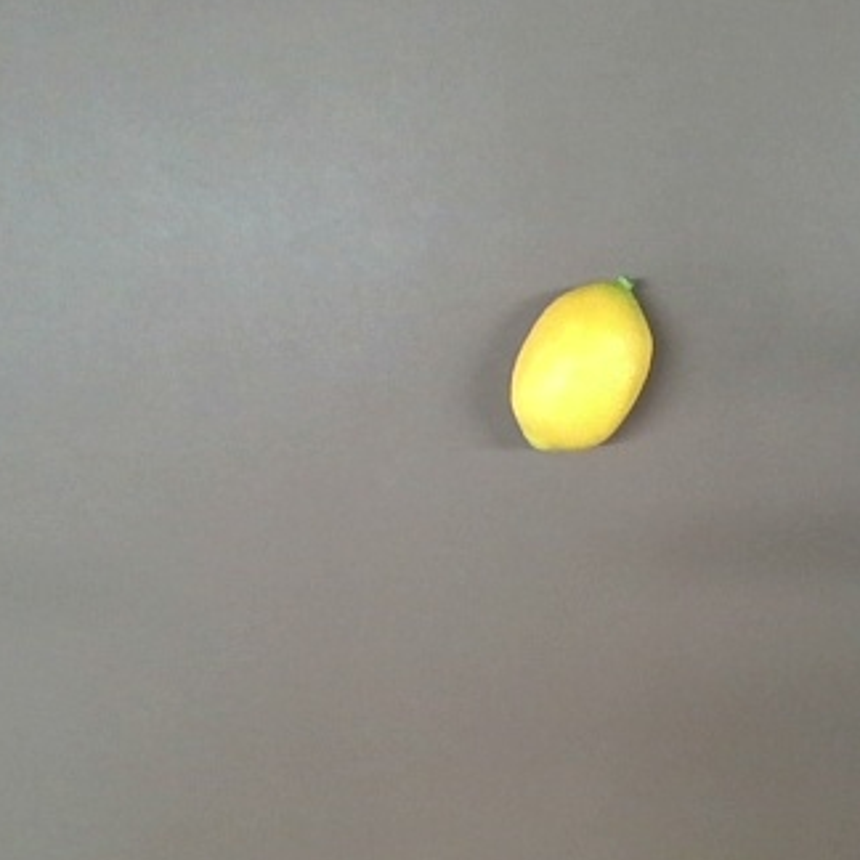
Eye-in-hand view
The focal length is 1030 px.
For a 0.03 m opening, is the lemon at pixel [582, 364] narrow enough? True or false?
False
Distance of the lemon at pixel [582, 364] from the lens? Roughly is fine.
Maybe 19 in.
